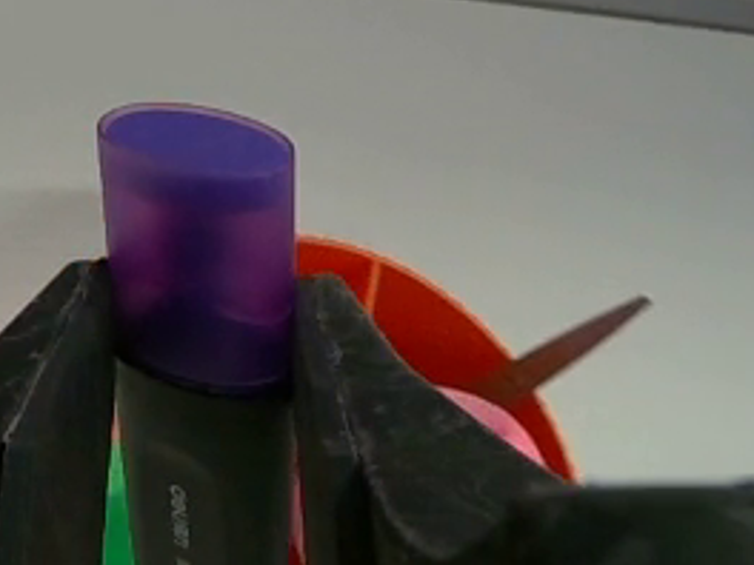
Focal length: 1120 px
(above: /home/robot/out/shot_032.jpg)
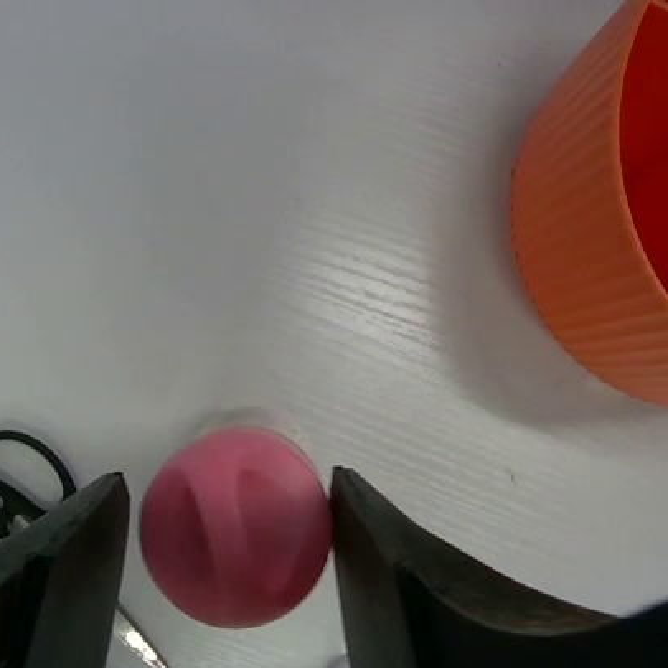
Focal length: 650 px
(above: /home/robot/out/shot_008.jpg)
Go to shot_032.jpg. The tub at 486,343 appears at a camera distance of 0.29 m.
